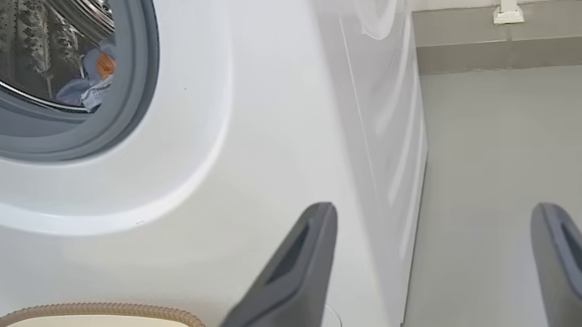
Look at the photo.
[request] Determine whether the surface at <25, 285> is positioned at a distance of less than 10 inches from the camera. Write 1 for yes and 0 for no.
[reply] 0
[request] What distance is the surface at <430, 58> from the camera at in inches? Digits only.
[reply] 42.8
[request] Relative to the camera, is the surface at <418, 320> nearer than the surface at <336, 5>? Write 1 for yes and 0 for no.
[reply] 0
